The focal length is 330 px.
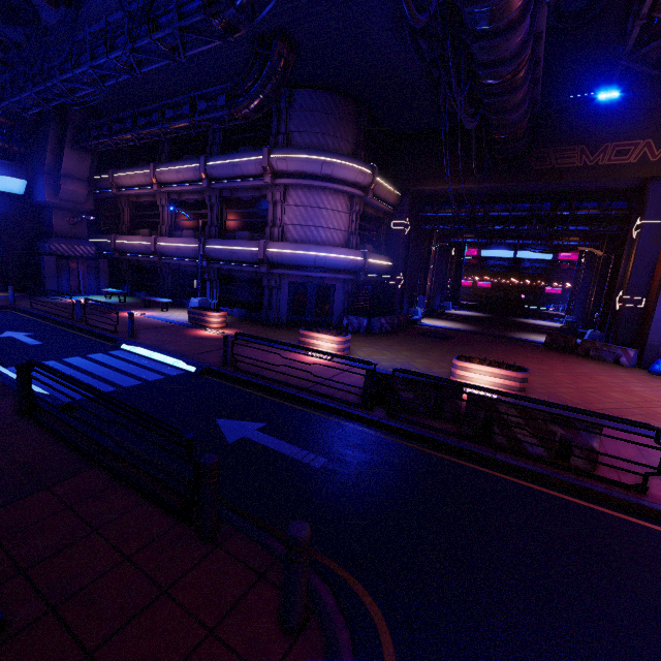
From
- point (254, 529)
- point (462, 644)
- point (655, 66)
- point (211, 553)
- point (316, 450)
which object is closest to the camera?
point (462, 644)

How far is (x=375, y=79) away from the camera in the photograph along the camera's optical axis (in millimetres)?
16031

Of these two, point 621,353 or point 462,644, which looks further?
point 621,353

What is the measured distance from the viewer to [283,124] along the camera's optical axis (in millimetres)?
17344

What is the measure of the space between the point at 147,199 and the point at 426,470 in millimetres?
26659

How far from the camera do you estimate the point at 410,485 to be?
584cm

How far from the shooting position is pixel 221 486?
17.7ft

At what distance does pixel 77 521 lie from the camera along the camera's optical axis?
4.24m

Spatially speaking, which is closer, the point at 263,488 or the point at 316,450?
the point at 263,488

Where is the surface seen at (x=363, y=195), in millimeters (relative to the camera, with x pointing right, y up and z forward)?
(1849, 7659, 18781)

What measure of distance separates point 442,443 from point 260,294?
15237 mm

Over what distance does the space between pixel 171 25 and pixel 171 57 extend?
5.58 ft

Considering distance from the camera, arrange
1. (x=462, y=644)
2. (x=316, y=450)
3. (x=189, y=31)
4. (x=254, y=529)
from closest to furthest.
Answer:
(x=462, y=644) → (x=254, y=529) → (x=316, y=450) → (x=189, y=31)

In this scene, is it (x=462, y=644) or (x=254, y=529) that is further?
(x=254, y=529)

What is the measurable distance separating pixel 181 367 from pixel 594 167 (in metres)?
22.2

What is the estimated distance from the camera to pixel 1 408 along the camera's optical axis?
695cm

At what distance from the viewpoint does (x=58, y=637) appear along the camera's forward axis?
296cm

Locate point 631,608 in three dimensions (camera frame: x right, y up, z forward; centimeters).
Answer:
(355, -328, 390)

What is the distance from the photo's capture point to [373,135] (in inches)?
810

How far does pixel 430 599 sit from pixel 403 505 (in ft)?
5.07

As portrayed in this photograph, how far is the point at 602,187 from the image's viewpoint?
61.7 ft

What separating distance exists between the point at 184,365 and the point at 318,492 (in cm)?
737

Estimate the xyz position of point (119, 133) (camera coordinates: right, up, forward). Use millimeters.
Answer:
(-12572, 11711, 19672)
